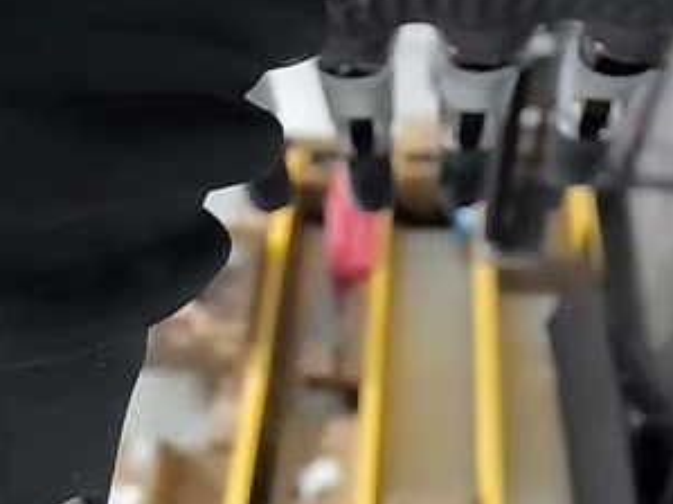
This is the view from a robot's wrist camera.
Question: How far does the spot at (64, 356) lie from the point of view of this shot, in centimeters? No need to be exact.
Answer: 6 cm.

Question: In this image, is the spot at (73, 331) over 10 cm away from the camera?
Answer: No.

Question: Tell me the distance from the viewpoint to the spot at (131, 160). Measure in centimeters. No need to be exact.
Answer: 5 cm.

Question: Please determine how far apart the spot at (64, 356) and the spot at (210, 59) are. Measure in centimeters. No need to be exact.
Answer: 3 cm.

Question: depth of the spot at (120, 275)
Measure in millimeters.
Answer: 62 mm.

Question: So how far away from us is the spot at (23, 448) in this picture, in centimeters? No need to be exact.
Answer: 7 cm.

